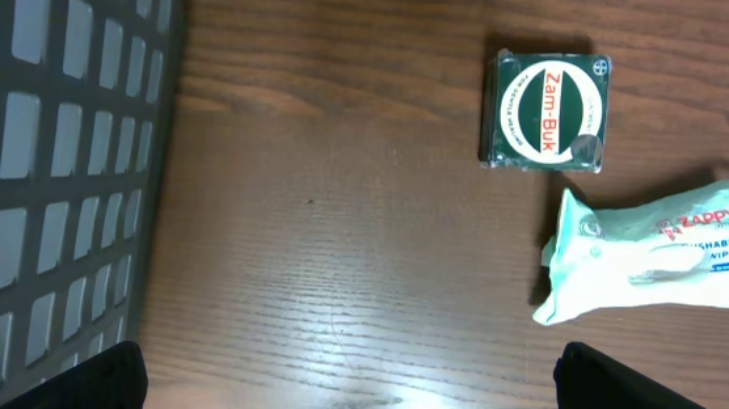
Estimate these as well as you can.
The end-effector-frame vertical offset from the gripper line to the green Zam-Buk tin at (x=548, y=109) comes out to 2.3 cm up.
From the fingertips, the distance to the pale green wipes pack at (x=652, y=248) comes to 20.9 cm.
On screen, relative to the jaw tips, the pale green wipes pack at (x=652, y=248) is higher.
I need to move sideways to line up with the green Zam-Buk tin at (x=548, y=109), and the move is 11.1 cm to the right.
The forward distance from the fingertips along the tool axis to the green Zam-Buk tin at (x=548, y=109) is 16.5 cm.
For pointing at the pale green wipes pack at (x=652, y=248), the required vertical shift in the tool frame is down.
